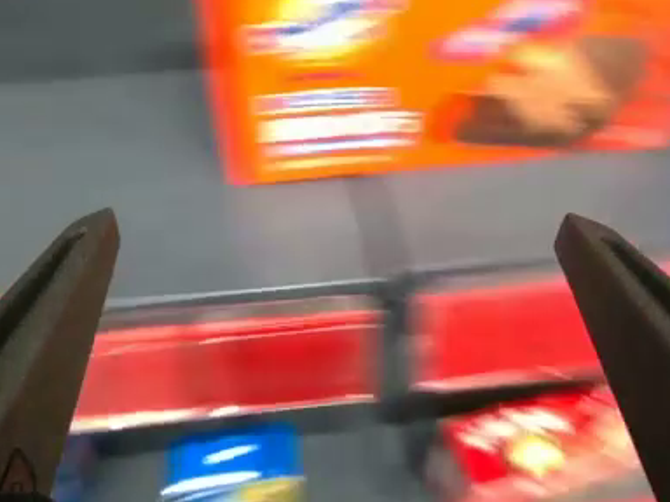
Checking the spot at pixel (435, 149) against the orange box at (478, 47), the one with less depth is the orange box at (478, 47).
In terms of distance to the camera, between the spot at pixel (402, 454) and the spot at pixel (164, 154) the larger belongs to the spot at pixel (402, 454).
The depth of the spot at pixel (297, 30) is 0.188 m.
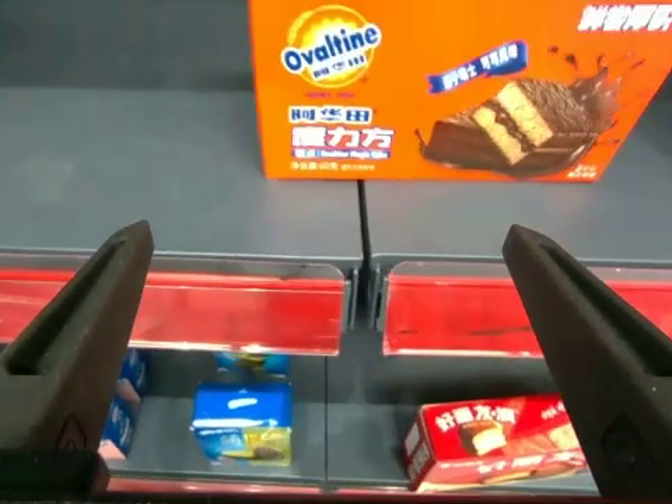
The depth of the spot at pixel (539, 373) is 0.639 m.
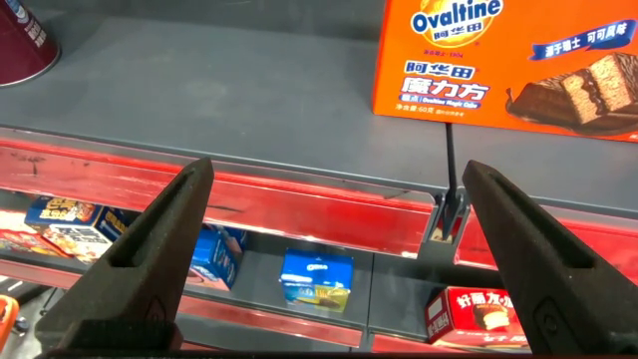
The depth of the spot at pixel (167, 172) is 0.205 m.
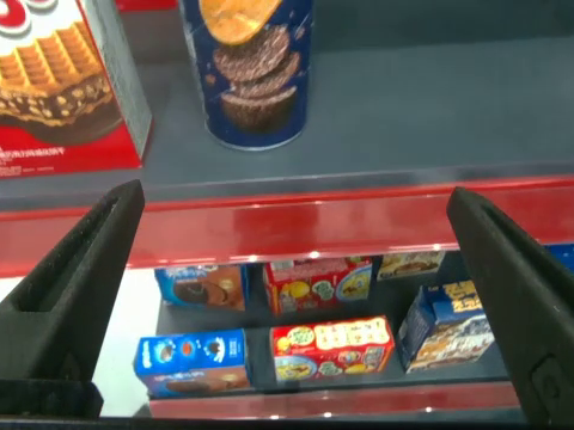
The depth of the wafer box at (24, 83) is 0.186 m.
